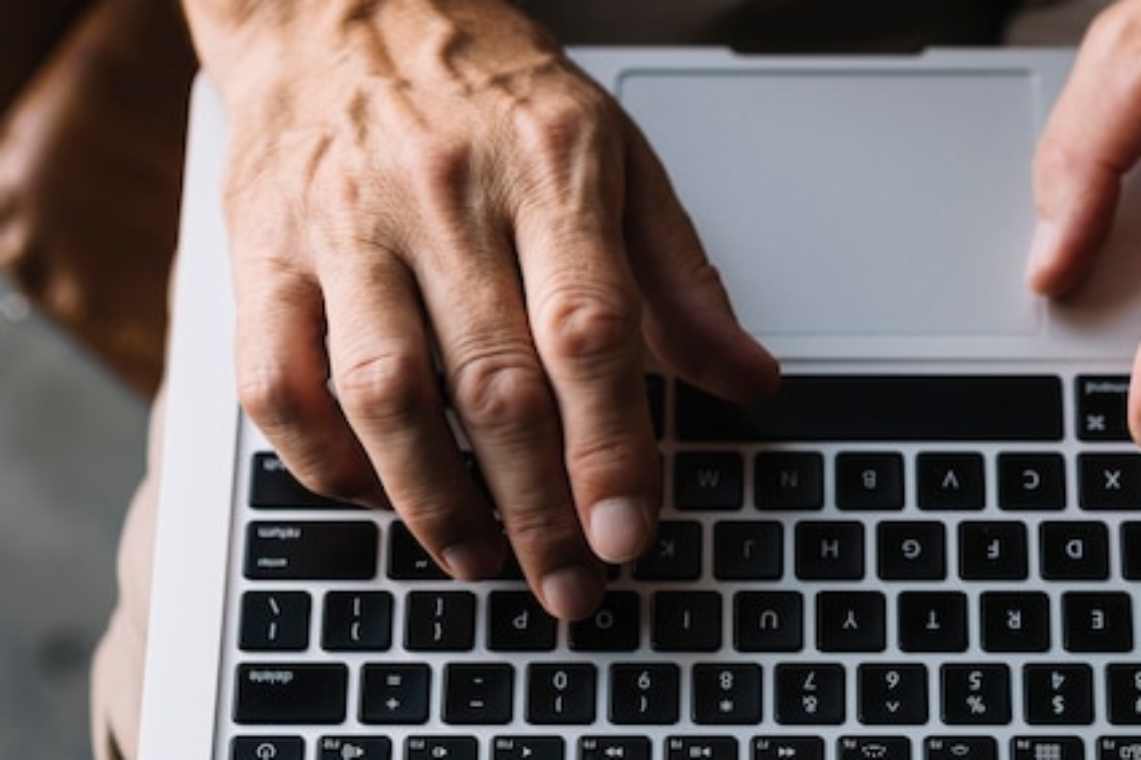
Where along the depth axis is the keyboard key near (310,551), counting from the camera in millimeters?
580 millimetres.

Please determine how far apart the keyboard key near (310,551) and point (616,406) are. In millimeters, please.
84 millimetres.

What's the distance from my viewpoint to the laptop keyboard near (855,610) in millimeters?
577 millimetres.

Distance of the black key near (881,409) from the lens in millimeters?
590 millimetres.

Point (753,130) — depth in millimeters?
623 millimetres.

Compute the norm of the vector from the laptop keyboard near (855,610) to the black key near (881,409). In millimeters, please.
49 millimetres.

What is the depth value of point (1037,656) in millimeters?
575 millimetres.

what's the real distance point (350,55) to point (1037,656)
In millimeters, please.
219 millimetres.

